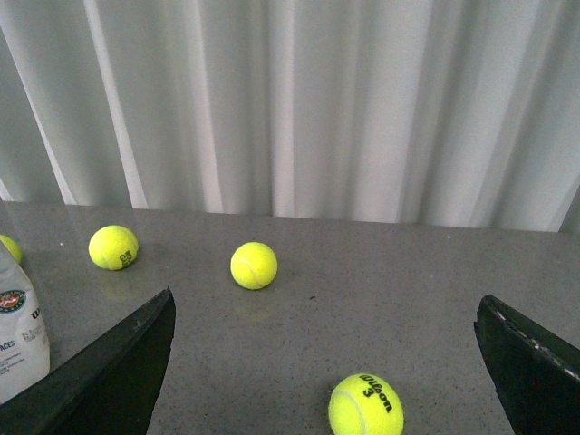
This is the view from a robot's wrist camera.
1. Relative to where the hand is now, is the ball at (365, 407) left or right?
For the ball at (365, 407), it's right.
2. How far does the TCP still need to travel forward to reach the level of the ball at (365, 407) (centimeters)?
Around 10.6 cm forward.
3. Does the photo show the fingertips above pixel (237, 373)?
Yes.
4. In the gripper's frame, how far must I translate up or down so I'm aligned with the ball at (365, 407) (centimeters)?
Go 21.5 cm down.
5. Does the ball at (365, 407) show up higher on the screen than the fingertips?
No.
